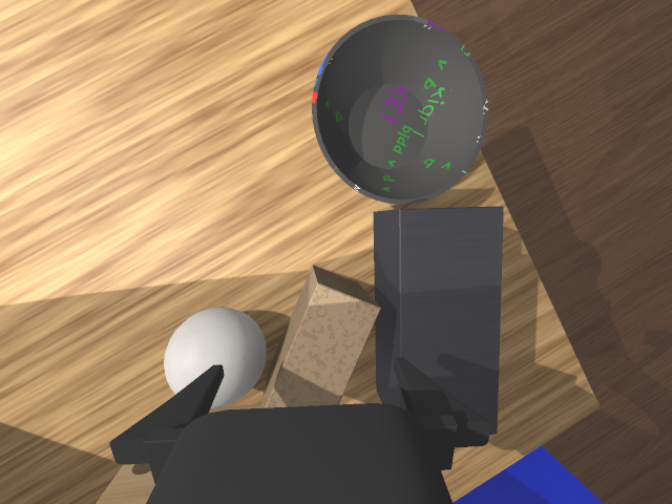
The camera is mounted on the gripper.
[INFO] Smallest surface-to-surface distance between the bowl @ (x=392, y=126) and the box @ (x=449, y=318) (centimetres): 0.4 cm
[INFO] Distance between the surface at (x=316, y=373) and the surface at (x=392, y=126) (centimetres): 20.2 cm
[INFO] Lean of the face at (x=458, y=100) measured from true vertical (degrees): 38°
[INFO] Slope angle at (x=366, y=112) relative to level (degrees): 0°
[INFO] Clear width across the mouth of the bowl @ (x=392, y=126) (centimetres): 12.5 cm
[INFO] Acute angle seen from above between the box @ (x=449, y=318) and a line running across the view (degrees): 88°
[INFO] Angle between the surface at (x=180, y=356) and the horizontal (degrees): 37°
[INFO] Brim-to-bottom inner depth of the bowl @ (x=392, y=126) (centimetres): 3.6 cm
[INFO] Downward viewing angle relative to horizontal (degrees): 81°
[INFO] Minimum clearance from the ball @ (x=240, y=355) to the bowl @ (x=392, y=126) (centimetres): 12.4 cm
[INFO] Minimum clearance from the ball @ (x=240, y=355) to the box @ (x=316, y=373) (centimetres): 0.7 cm
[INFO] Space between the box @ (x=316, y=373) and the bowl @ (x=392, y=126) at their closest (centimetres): 6.6 cm
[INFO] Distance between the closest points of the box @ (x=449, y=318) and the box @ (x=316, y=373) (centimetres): 1.5 cm
